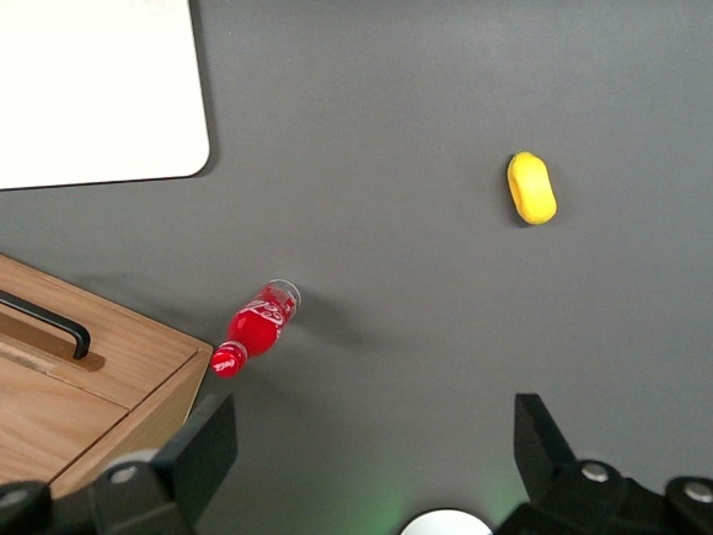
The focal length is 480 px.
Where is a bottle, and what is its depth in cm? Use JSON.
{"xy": [255, 328], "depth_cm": 48.7}
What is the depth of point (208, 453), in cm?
12.1
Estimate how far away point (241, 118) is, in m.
0.572
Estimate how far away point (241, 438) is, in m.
0.654
